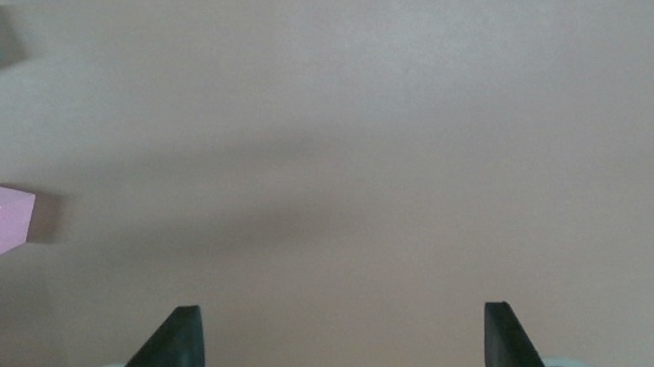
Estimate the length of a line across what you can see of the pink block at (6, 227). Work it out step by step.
Actual span ~ 6.9 cm
Edge pixels: (6, 188), (6, 250)
Span in the image = 250 - 188 = 62 px
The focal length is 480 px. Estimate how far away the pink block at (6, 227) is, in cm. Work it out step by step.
Distance = focal length * actual span / span in the image = 480 * 6.9 / 62 = 53.4 cm
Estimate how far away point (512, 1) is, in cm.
56.5
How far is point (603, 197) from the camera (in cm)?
59.8
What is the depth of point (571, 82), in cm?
58.0
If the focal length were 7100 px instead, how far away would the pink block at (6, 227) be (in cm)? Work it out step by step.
Distance = focal length * actual span / span in the image = 7100 * 6.9 / 62 = 790.2 cm
